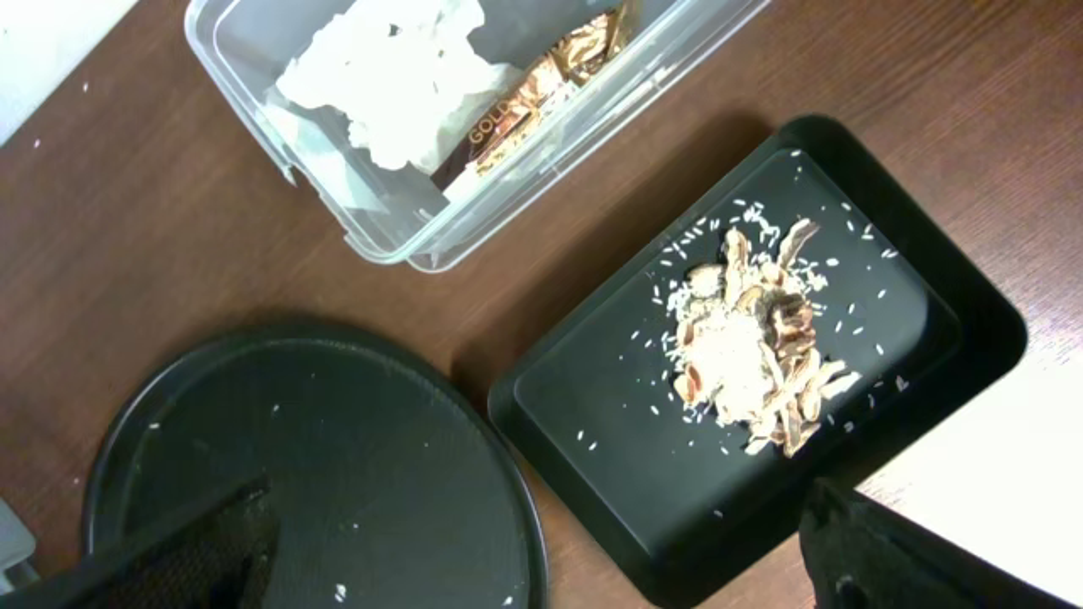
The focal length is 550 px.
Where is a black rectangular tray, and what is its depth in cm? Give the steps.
Location: (686, 506)
Edge pixels: (584, 522), (928, 219)
Span in the image = √((928 - 584)² + (522 - 219)²) = 458 px
Physical span ≈ 27.7 cm
Distance = focal length × physical span / span in the image = 550 × 27.7 / 458 = 33.3 cm
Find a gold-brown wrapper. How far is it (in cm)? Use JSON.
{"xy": [581, 53], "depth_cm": 33.7}
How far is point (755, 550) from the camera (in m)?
0.33
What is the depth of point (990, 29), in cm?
33.2
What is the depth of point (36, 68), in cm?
41.3
